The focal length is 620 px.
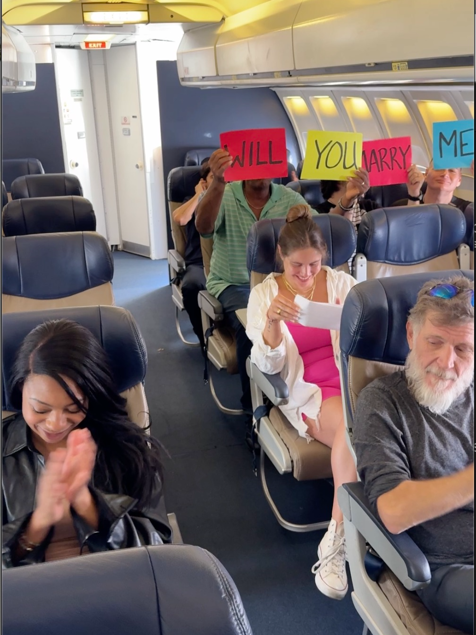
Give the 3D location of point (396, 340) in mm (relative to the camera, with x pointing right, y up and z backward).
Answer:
(569, -82, -2229)

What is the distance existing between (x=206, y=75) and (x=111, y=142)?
3.89 m

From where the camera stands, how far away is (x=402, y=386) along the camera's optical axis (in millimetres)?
1997

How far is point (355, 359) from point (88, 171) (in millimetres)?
7300

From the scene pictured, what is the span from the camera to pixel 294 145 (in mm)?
8586

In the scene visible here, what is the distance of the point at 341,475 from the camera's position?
2.40 m

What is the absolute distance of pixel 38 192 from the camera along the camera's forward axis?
5910 mm

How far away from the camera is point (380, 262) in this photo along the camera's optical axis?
3.65m

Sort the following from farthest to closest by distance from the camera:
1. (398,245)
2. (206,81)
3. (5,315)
1. (206,81)
2. (398,245)
3. (5,315)

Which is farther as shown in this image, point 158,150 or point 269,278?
point 158,150

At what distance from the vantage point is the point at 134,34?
6.03 metres

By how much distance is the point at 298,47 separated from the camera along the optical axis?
3.28m

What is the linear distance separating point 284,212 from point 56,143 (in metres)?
5.34

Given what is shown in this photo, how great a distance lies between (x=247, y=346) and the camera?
3531 millimetres

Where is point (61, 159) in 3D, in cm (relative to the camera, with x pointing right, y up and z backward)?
(-236, 211, -833)

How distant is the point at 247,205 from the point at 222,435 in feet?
4.80

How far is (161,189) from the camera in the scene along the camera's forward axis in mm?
8172

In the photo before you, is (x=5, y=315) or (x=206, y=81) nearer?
(x=5, y=315)

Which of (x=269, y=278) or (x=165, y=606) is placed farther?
(x=269, y=278)

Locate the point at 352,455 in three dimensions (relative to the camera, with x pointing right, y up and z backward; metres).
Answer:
(0.43, -0.51, -2.32)

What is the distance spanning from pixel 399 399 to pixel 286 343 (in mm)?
897

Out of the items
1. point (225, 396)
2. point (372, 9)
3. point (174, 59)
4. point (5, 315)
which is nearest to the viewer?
point (5, 315)

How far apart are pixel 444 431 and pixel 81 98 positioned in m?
7.80
